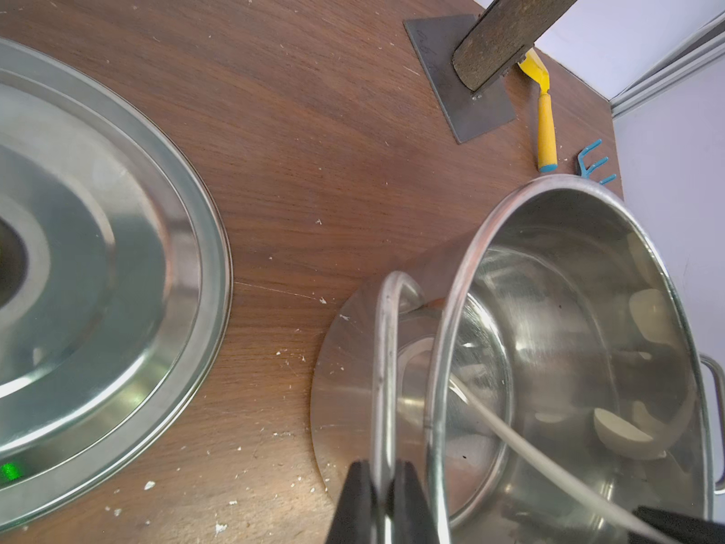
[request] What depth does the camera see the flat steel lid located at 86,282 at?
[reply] 19.9 centimeters, roughly.
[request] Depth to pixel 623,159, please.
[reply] I'd say 68.4 centimeters.
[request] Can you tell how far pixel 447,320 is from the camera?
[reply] Maybe 11.8 centimeters.
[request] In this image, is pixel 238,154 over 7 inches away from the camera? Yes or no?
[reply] Yes
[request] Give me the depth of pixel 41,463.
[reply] Roughly 17.7 centimeters.
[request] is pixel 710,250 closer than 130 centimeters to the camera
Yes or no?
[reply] Yes
